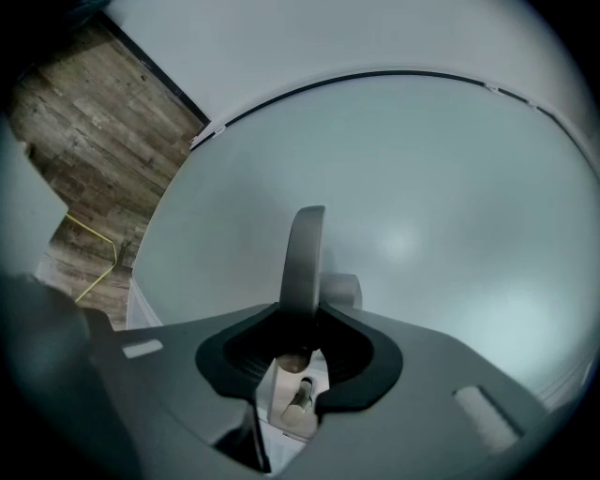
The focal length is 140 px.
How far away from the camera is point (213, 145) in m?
0.550

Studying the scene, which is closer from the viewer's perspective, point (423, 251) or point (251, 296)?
point (423, 251)

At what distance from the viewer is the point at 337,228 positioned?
181 millimetres

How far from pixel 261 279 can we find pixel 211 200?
11.56 inches

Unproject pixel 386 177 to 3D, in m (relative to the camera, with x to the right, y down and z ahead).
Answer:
(0.123, -0.086, 0.176)

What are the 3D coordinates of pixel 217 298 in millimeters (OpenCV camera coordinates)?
(-157, 114, 231)

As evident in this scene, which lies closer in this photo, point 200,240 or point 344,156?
point 344,156

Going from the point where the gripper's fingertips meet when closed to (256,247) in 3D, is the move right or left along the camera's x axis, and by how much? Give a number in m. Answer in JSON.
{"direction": "left", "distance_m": 0.065}

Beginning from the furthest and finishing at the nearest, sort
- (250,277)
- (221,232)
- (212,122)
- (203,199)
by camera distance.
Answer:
(212,122) → (203,199) → (221,232) → (250,277)

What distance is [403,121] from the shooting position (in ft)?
0.641

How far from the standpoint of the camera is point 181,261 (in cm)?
32.6

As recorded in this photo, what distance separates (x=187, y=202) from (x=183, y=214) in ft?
0.174

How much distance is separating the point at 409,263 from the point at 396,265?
1.6cm

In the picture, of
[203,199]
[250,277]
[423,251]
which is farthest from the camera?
[203,199]

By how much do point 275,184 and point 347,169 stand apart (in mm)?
133

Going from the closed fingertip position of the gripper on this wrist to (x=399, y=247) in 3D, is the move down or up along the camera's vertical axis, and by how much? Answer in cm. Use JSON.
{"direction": "up", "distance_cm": 4.2}

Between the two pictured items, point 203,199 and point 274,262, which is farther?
point 203,199

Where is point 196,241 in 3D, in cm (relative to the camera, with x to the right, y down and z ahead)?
(-26.9, 0.9, 31.8)

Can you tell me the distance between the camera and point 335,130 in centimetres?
24.9

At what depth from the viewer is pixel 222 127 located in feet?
1.902

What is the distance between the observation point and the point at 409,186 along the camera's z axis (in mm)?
160

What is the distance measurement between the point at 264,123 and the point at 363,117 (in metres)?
0.336

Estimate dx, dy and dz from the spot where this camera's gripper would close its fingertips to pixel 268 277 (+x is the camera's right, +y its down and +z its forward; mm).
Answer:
(-40, 6, 94)

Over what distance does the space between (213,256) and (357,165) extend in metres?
0.320

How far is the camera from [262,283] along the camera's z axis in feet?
0.660

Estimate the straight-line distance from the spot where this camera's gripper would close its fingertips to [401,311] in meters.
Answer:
0.118

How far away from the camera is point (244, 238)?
0.798ft
